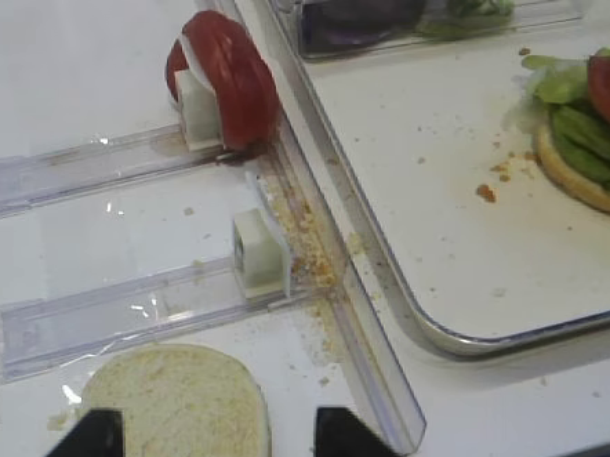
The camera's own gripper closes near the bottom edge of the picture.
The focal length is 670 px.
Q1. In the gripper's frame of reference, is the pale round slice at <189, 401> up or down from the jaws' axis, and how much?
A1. 74 millimetres down.

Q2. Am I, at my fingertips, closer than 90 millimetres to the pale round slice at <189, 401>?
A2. Nope.

